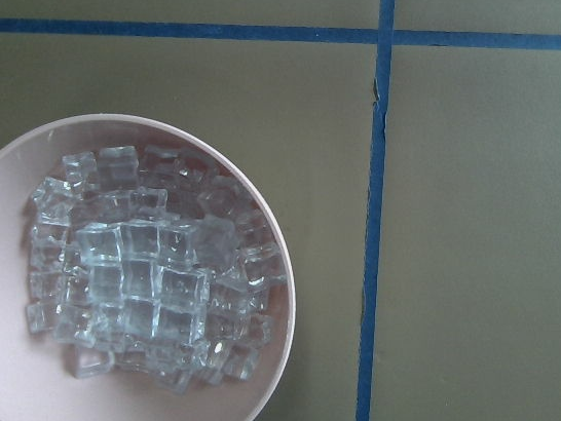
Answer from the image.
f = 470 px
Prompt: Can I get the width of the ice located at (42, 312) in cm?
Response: 2.0 cm.

